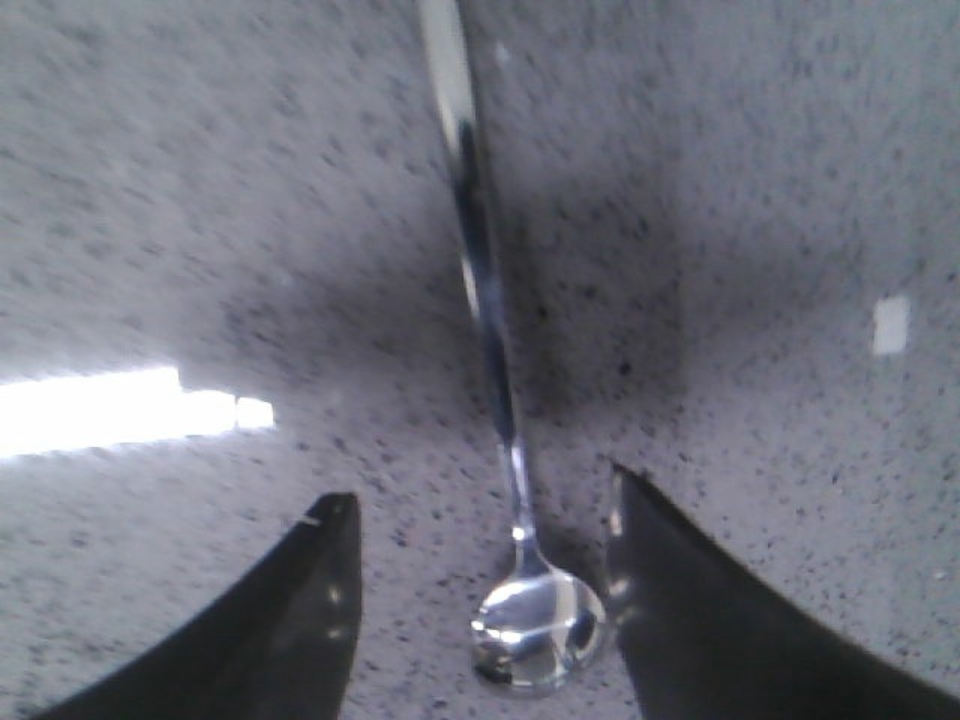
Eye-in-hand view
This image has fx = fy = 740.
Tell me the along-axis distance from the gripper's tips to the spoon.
Around 6.0 cm.
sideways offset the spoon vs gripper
1.3 cm right.
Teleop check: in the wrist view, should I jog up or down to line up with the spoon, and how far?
7.0 cm down.
